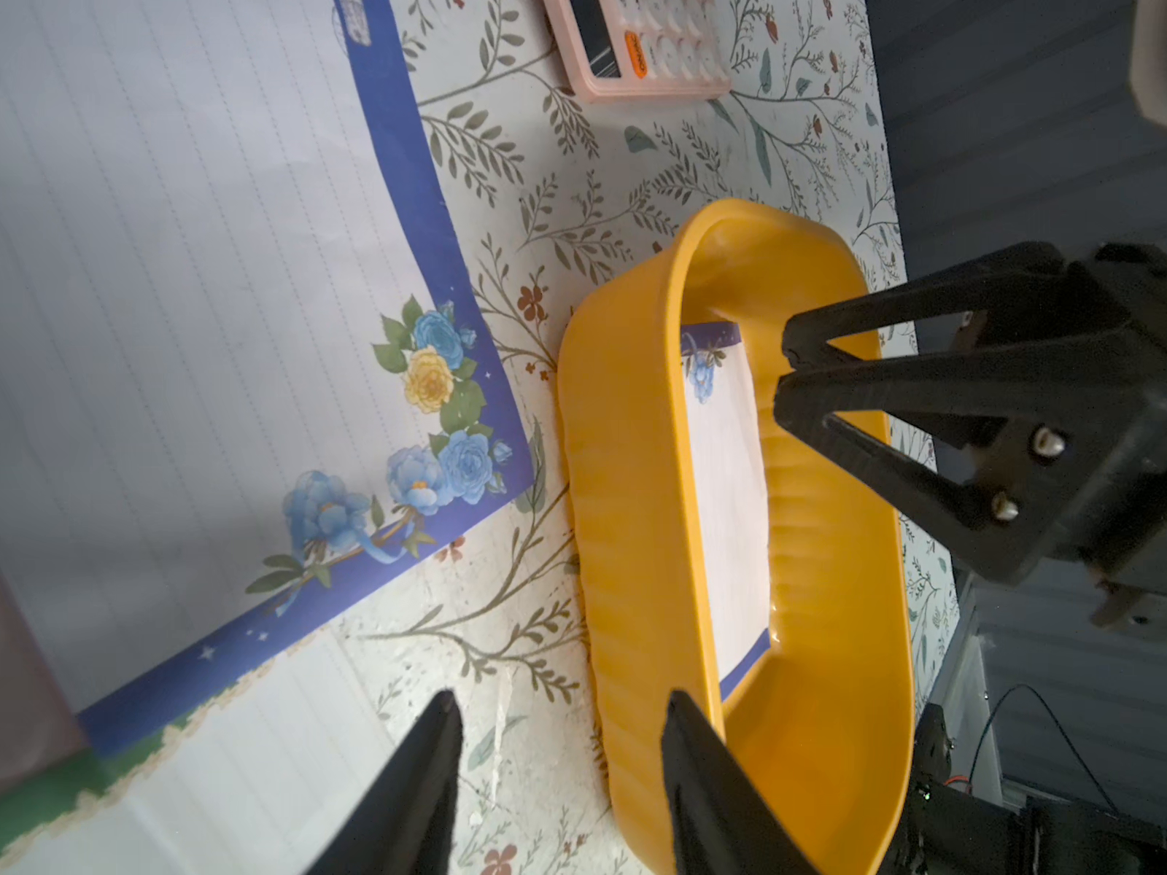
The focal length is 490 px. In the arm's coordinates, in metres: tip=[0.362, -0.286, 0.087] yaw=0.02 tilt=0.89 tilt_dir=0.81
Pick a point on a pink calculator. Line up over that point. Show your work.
Pink calculator: pixel (640, 49)
Spot straight below the gripper: (410, 640)
Error right in the picture ~ 0.081 m
Error up in the picture ~ 0.212 m
Picture right, in the arm's axes = (cos(yaw), sin(yaw)) = (cos(0.02), sin(0.02)) = (1.000, 0.020)
Picture up, in the arm's axes = (-sin(yaw), cos(yaw)) = (-0.020, 1.000)
Move = error right * picture right + error up * picture up = 0.081 * (1.000, 0.020) + 0.212 * (-0.020, 1.000) = (0.077, 0.214) m
Goal = tip + move = (0.362, -0.286) + (0.077, 0.214) = (0.439, -0.072) m
Distance to move = sqrt(0.077**2 + 0.214**2) = 0.227 m
Lined up before the move (within 0.02 m)? 0.227 >= 0.02, so no
